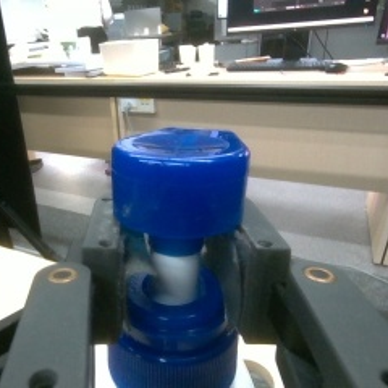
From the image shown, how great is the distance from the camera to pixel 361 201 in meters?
2.084

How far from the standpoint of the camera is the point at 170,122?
1.589 metres

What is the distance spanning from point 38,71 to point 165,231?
1941mm

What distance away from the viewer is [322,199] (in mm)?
2112

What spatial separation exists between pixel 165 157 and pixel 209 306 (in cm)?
3.7

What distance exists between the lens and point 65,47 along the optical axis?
1.757 meters

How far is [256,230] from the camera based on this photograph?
0.086 meters

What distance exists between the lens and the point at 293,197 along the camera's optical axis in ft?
6.982

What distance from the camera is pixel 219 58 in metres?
1.775

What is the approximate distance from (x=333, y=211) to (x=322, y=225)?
0.167m

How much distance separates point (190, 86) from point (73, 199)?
1329 millimetres

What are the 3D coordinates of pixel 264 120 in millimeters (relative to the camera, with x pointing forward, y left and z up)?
(1479, -275, 296)

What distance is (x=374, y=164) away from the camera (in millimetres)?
1435

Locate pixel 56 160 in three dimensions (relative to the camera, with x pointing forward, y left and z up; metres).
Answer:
(2.637, 1.087, 0.261)

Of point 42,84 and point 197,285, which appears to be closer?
point 197,285

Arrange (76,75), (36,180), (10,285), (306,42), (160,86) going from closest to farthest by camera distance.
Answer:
(10,285), (160,86), (76,75), (306,42), (36,180)

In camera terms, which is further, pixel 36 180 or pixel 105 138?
pixel 36 180
